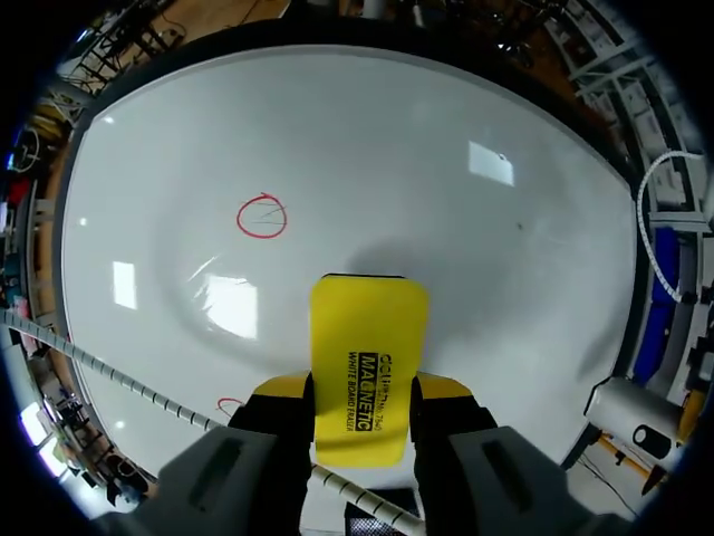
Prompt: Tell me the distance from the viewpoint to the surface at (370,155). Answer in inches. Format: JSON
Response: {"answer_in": 5.5}

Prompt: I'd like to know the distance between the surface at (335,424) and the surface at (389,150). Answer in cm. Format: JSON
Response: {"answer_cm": 16.1}

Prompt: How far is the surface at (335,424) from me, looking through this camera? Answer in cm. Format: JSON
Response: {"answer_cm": 8.8}

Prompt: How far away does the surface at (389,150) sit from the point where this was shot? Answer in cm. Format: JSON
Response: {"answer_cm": 14.1}

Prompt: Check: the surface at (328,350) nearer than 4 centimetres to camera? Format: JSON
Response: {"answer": false}

